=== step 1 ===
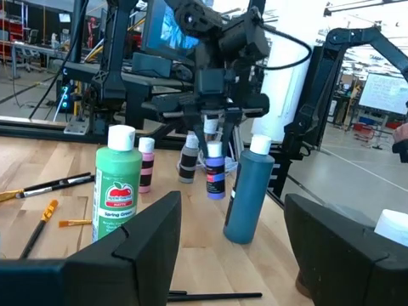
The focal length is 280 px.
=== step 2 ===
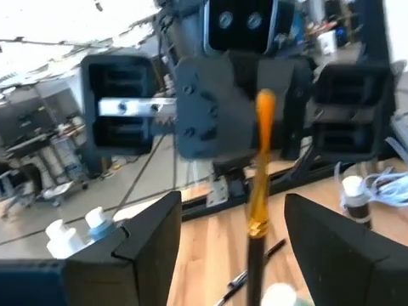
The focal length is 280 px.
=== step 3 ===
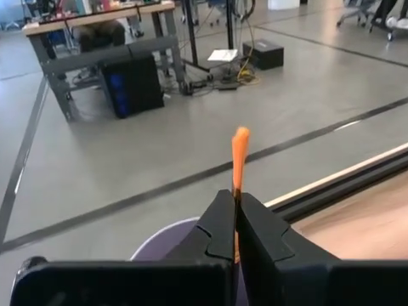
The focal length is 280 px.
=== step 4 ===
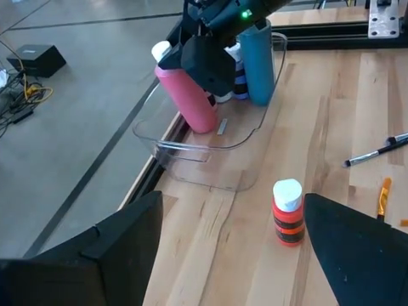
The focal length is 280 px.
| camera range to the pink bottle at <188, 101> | 43.2 centimeters |
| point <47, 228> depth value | 157.6 centimeters |
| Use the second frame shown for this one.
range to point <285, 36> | 18.1 centimeters |
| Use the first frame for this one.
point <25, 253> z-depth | 31.8 centimeters |
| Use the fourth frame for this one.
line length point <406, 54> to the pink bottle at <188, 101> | 40.7 centimeters |
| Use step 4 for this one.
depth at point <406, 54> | 48.8 centimeters |
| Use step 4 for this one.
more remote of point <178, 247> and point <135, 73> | Point <135, 73> |
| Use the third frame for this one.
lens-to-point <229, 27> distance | 324.6 centimeters |
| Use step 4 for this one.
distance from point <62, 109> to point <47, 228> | 120.7 centimeters |
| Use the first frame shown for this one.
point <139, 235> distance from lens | 7.0 centimeters |
